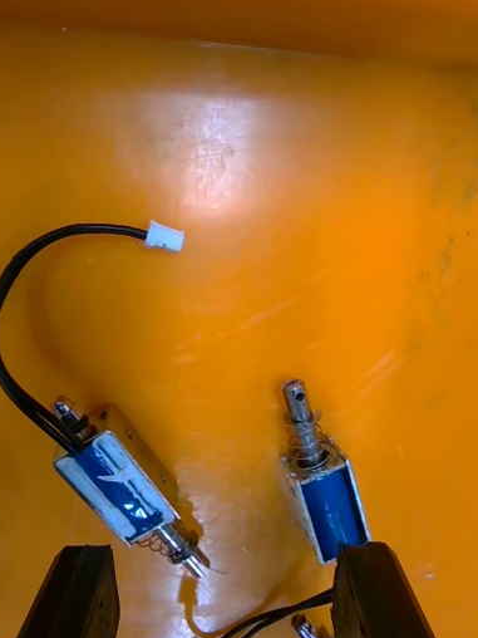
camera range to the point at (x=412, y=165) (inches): 4.7
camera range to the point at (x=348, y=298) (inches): 4.9
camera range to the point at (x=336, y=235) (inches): 4.8
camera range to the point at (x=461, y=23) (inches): 3.8
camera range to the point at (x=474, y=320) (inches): 5.3
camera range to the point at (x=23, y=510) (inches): 4.9
